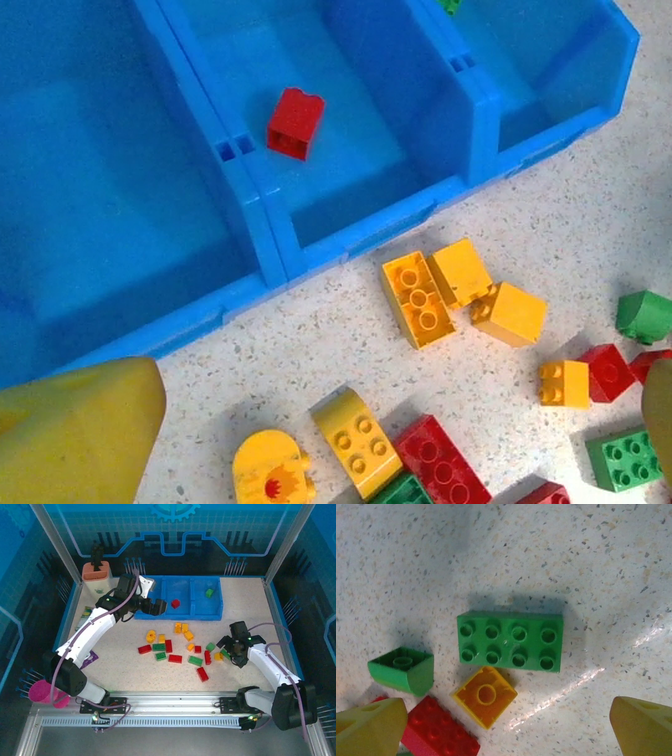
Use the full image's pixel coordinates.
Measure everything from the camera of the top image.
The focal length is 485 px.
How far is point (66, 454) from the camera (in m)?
0.069
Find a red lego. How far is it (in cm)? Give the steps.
Position in the image: (295, 121)
Edge pixels: (282, 154), (305, 93)
Size in the image = √((305 - 282)² + (154 - 93)²) = 65 px
True size ≈ 5.0 cm
Depth = focal length × true size / size in the image = 485 × 5.0 / 65 = 37.3 cm
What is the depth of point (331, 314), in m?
0.344
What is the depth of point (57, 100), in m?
0.348
